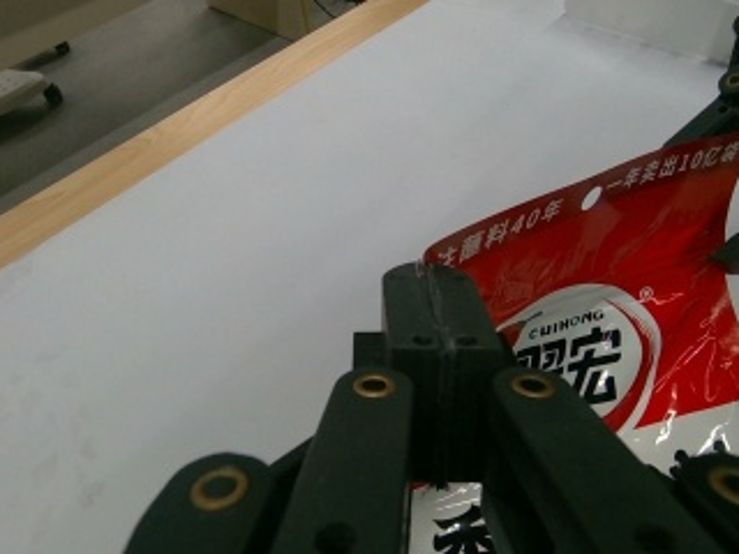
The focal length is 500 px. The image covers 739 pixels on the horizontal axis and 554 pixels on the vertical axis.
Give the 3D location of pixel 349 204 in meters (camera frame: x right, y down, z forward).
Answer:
(-0.013, -0.048, 0.334)

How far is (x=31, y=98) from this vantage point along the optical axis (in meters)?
1.536

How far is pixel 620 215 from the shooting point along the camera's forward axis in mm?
161

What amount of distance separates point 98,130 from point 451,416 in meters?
1.705

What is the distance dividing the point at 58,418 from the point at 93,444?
28 mm

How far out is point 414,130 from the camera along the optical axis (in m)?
0.375

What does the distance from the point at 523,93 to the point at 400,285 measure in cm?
33.5

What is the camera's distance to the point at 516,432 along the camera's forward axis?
6.4 cm

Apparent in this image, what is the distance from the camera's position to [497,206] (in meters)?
0.320

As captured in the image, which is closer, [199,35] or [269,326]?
[269,326]

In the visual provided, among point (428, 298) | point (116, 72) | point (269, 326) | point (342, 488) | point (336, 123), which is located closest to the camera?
point (342, 488)

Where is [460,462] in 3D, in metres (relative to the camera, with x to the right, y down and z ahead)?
(0.015, 0.031, 0.083)

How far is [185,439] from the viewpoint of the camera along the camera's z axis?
24.6 centimetres

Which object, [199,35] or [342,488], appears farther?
[199,35]

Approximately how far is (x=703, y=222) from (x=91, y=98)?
6.055ft

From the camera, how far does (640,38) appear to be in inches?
16.15

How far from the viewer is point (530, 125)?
36.5 centimetres
